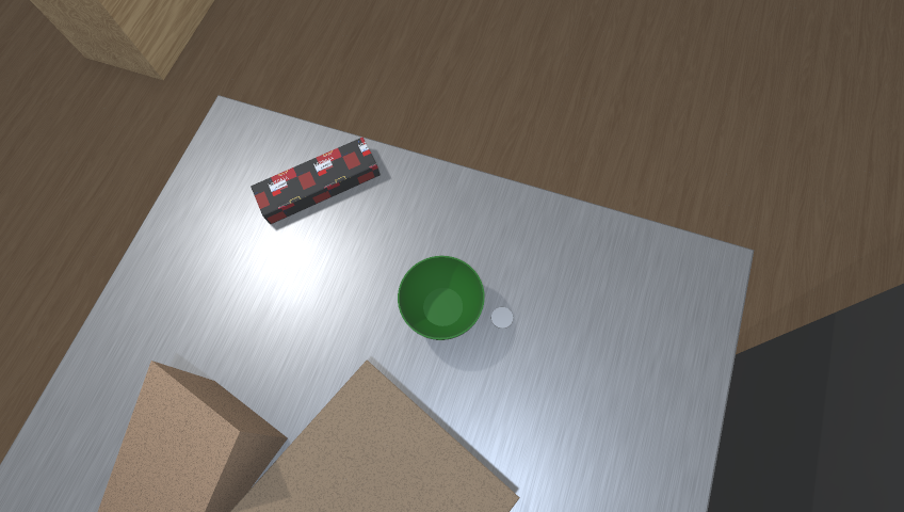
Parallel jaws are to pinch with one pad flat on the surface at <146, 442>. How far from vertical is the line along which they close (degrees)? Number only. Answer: 34
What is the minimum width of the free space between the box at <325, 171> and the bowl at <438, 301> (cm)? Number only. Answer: 12.5
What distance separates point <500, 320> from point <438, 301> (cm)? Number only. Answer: 6.3
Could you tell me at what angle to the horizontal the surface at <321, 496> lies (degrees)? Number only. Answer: 0
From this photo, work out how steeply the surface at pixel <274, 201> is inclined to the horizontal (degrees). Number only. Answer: 0
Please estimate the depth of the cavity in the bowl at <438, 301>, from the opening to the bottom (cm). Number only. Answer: 3.6
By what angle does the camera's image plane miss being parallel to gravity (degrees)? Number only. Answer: 69
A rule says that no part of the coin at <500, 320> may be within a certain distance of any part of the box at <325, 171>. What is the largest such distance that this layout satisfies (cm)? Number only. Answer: 19.3
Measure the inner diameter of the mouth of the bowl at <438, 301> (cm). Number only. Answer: 7.7
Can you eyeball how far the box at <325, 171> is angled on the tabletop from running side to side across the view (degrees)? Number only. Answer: 26
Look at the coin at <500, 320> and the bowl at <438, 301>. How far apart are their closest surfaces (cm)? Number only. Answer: 2.1
